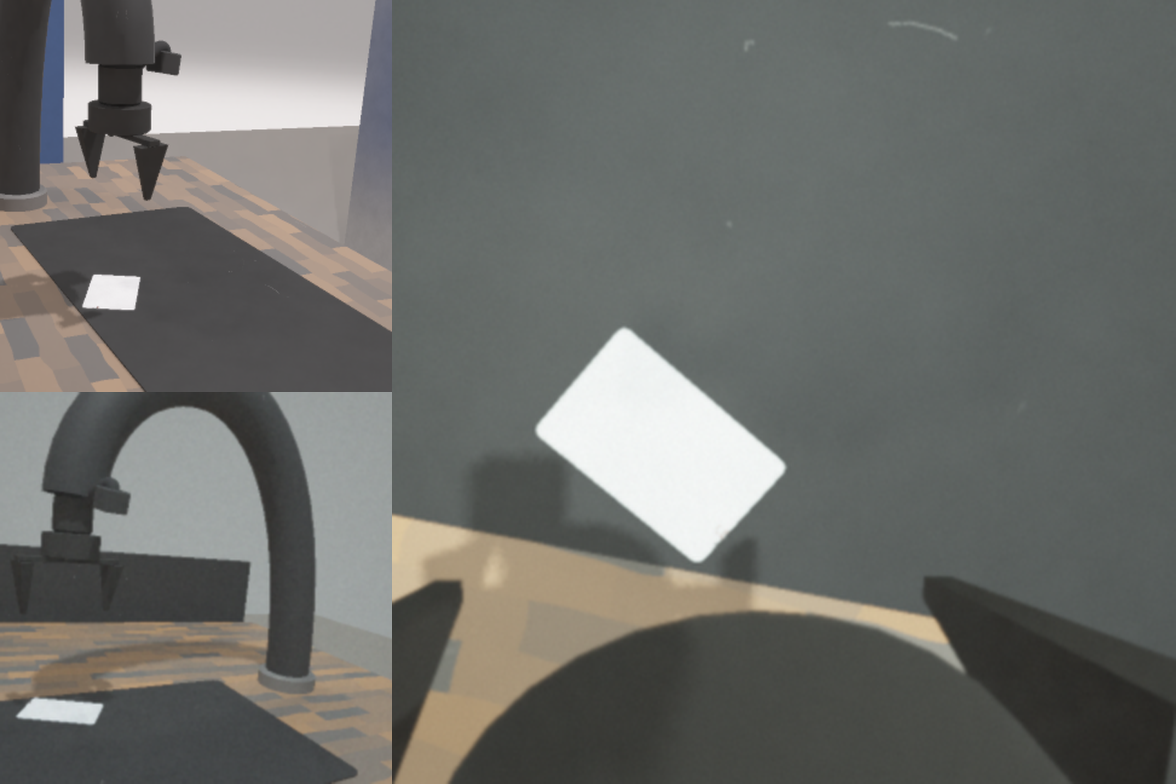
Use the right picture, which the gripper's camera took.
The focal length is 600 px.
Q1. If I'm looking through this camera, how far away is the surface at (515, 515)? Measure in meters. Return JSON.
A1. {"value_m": 0.224}

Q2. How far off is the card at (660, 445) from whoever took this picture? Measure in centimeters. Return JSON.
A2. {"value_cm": 23.3}

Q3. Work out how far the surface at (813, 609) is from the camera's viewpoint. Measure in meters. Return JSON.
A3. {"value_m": 0.263}

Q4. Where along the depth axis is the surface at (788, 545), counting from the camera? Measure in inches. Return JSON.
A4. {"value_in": 10.0}

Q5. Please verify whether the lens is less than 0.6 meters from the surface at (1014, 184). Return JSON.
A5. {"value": true}

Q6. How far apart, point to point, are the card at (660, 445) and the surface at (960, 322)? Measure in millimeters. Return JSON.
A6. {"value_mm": 126}

